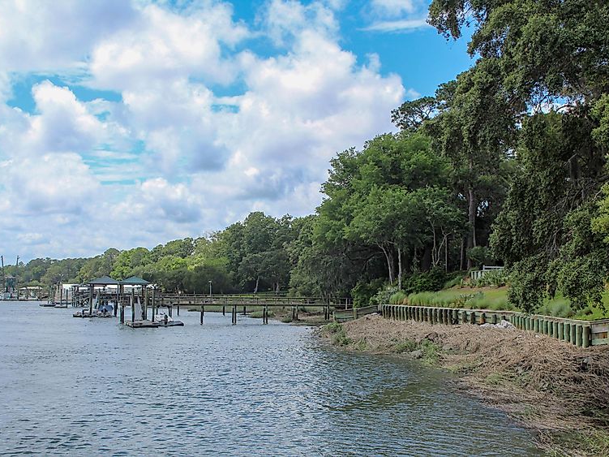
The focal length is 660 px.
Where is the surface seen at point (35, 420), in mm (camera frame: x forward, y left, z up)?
(18618, 7535, -5381)

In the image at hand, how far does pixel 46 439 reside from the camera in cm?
1638

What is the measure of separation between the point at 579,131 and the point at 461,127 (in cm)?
469

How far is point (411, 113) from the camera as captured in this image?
6592 centimetres

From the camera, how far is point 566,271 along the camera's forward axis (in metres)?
19.2

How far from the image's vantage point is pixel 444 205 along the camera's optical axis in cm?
5245

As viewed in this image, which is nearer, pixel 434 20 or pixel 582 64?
pixel 582 64

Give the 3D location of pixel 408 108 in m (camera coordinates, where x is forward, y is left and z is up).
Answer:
(65.55, -10.27, 11.87)

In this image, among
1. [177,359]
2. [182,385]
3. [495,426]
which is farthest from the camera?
[177,359]

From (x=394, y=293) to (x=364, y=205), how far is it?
7670 mm

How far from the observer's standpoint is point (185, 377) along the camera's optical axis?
27.2 m

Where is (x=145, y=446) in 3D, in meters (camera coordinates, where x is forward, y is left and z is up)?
(15.68, 3.75, -5.13)

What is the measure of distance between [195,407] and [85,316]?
2466 inches

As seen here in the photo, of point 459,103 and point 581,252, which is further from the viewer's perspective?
point 459,103

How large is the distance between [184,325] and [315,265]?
44.2ft

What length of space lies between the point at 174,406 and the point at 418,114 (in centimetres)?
5064

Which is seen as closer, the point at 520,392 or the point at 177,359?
the point at 520,392

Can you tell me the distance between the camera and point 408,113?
65926 mm

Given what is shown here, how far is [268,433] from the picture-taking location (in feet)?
55.0

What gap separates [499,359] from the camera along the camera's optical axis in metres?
23.7

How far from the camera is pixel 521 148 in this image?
22914mm

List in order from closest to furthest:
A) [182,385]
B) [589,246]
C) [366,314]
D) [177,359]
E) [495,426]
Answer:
[495,426], [589,246], [182,385], [177,359], [366,314]

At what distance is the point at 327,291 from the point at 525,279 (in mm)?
45797
